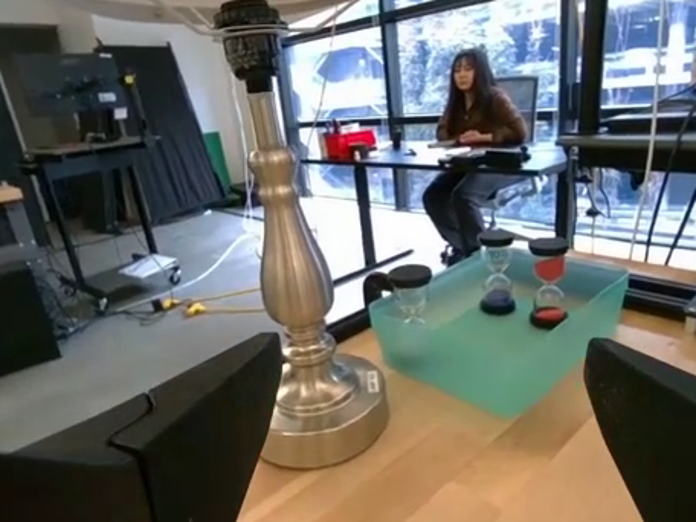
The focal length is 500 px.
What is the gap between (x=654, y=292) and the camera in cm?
59.3

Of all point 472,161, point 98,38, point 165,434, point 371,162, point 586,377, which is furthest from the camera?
point 98,38

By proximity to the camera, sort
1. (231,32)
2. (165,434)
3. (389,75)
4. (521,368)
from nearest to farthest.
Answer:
(165,434)
(231,32)
(521,368)
(389,75)

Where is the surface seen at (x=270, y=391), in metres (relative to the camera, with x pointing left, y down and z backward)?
(0.015, 0.027, -0.101)

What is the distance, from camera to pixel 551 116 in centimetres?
335.8

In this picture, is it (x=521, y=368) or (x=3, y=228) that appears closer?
(x=521, y=368)

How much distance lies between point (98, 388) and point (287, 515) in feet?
7.431

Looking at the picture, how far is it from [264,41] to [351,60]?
421.3 cm

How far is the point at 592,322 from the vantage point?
493 mm

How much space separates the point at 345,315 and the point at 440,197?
2.036 metres

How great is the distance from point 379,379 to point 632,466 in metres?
0.376

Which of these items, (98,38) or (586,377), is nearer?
(586,377)

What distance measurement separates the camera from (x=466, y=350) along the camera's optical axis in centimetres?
43.5

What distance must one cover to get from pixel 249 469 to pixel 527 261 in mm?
609

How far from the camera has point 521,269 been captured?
0.658m

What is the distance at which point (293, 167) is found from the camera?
1.257 ft

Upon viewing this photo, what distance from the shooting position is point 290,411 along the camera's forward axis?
0.418 meters

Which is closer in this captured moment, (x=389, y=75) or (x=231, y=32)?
(x=231, y=32)

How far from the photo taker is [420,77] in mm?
3901

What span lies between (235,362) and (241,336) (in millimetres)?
2616

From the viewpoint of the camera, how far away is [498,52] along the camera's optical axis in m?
3.451

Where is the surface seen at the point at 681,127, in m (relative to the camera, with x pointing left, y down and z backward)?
(-0.659, -0.264, -0.926)

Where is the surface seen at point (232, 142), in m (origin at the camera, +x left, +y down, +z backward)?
(1.224, -1.270, -5.437)
